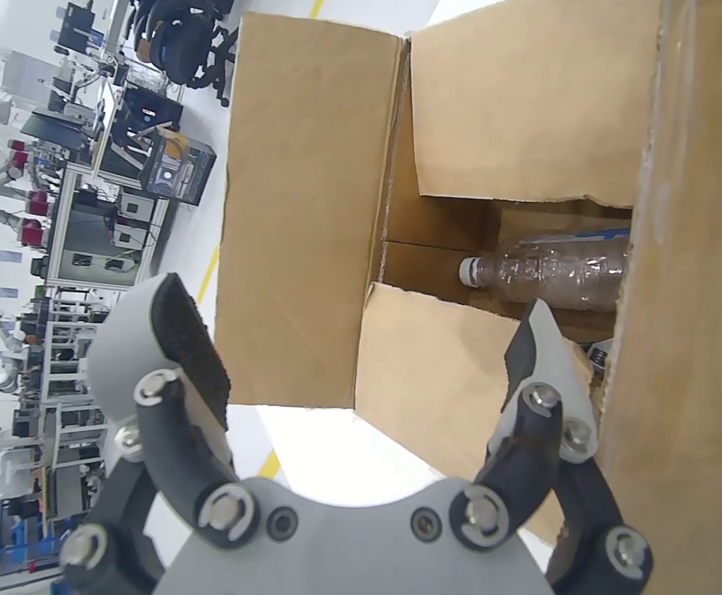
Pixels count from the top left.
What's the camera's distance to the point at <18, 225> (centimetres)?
281.9 centimetres
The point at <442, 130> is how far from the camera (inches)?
10.0 inches
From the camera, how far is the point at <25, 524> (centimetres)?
406.1 centimetres
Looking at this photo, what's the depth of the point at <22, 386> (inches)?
153.5 inches
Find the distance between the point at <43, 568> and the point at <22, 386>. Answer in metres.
2.710 metres
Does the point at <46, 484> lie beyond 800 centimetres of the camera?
no
